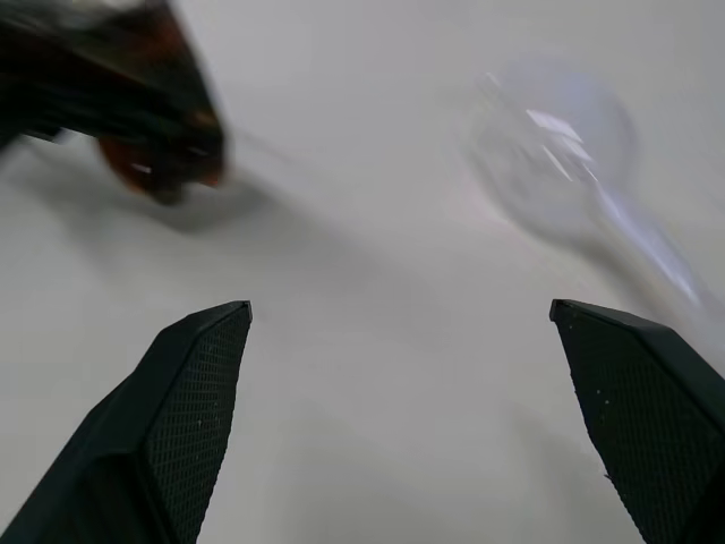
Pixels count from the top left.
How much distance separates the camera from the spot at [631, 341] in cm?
Close to 7.4 centimetres.

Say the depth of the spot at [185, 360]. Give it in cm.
It's 7.0 centimetres away.

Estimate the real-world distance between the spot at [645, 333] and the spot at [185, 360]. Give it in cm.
The distance is about 7.5 centimetres.

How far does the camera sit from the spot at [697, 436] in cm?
Depth: 6.0 centimetres.

